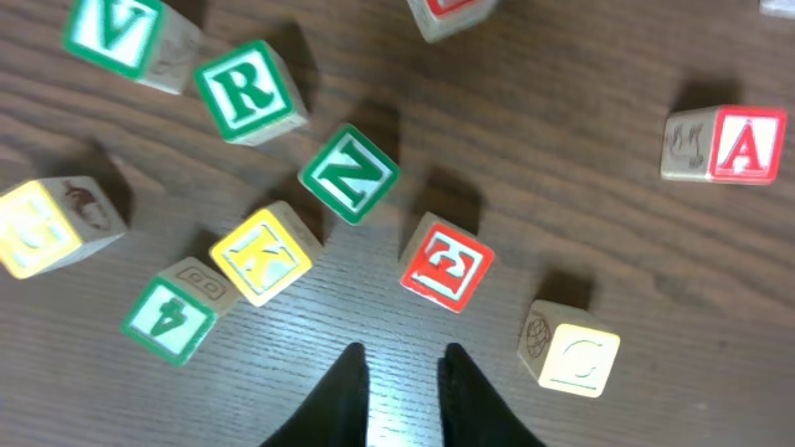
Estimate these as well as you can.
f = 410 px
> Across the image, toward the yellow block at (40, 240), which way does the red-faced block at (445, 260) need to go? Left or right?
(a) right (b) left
b
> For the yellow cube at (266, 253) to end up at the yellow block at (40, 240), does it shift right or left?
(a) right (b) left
b
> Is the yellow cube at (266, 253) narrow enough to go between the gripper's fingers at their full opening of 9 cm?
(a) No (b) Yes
b
